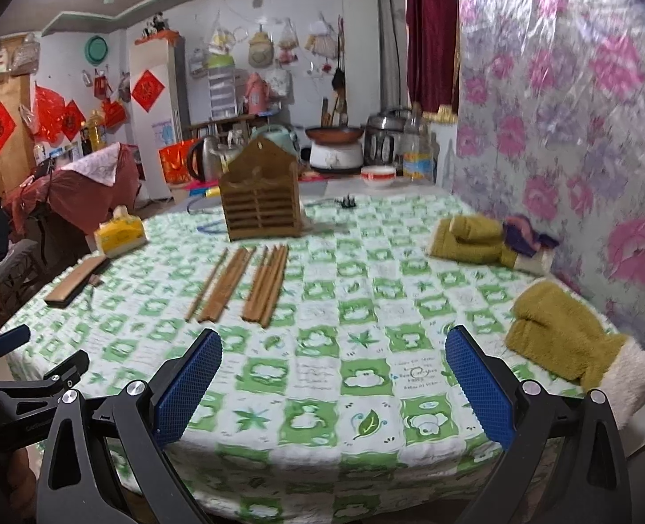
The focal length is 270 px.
[INFO] the spot at pixel x=343, y=249 z-depth: 18.0 in
[INFO] the table at x=379, y=288 z distance from camera: 13.7 in
[INFO] depth at the holder at x=263, y=199: 19.4 in
[INFO] depth at the chopsticks at x=225, y=285: 14.8 in
[INFO] the spot at pixel x=419, y=238 range from camera: 18.9 in
[INFO] estimated 3D distance, the spot at pixel x=226, y=444 to the table at x=379, y=288: 10.1 in
[INFO] camera-to-spot at pixel x=323, y=21 distance: 71.0 in
